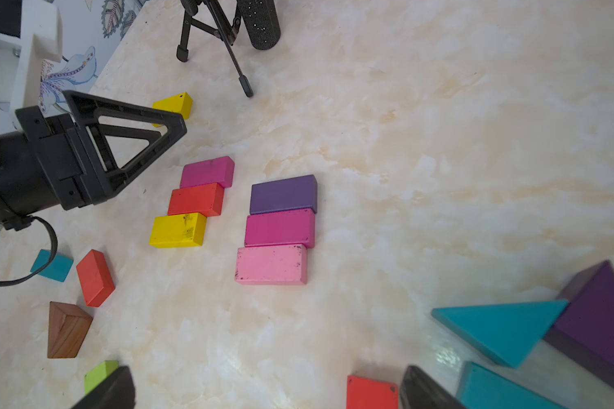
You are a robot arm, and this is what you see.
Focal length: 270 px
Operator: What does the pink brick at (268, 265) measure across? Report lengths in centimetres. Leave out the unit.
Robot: 3.0
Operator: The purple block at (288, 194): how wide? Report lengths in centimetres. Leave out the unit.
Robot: 2.8
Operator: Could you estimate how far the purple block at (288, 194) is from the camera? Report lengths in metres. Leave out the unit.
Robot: 0.243
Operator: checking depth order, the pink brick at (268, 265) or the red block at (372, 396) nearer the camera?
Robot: red block
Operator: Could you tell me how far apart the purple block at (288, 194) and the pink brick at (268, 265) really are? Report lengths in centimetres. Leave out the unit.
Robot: 6.2
